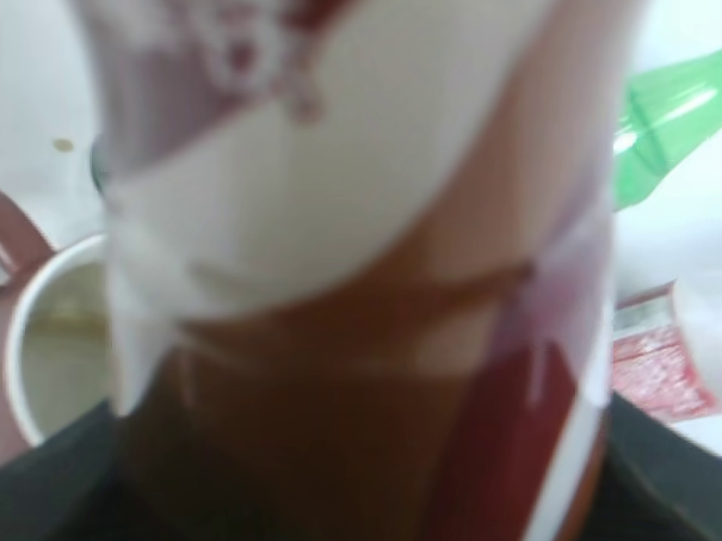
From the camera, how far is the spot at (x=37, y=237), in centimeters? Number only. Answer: 16.7
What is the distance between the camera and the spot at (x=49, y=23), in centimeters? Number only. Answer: 25.1
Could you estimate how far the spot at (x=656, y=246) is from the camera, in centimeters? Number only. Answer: 33.3
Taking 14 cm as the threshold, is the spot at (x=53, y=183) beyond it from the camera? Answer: yes
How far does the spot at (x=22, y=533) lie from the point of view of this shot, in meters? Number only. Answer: 0.062
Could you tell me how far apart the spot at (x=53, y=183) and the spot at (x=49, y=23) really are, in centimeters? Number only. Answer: 7.3
